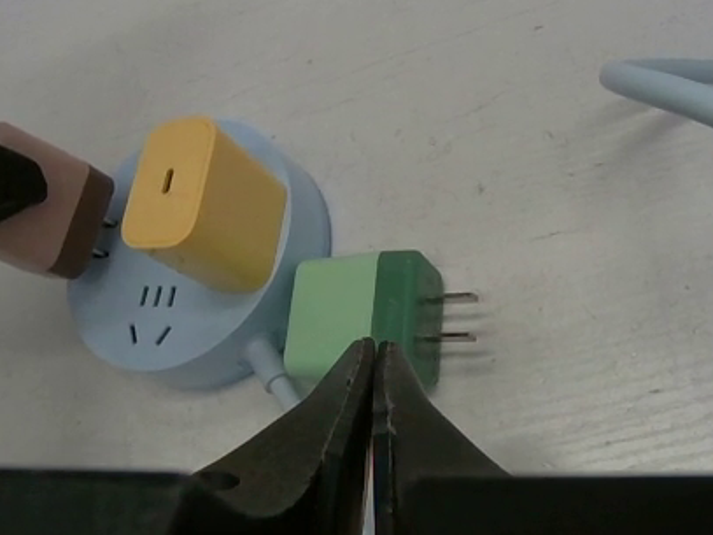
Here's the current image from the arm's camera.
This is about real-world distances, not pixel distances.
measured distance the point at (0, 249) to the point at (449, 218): 150mm
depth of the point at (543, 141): 237mm
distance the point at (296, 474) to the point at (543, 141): 186mm
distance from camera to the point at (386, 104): 272mm
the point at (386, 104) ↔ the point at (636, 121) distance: 96mm
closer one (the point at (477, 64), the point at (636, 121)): the point at (636, 121)
